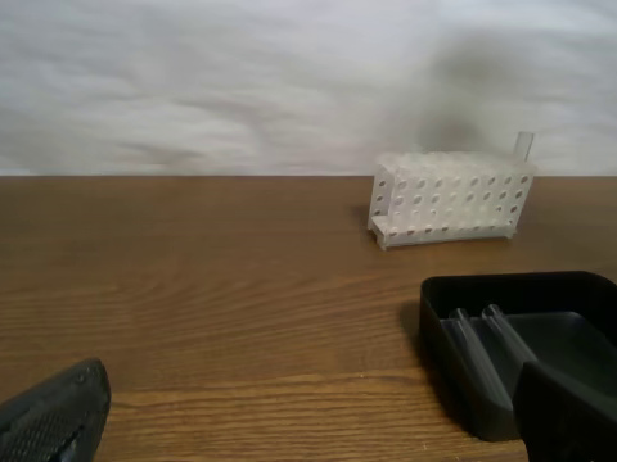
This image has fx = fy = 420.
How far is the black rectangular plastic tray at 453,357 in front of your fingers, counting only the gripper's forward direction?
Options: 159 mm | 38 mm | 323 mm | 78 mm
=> 159 mm
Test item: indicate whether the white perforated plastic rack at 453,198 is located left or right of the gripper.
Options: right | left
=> right
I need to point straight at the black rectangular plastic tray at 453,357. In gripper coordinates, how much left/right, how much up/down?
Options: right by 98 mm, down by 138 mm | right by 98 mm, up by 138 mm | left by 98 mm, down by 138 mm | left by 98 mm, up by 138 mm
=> right by 98 mm, down by 138 mm
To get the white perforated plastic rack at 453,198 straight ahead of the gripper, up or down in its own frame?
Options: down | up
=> down
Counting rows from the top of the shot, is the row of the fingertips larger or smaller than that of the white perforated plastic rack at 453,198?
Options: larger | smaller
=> larger
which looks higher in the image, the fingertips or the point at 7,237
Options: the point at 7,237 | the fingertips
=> the point at 7,237
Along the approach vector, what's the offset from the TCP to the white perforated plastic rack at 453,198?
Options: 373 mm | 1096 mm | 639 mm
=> 373 mm
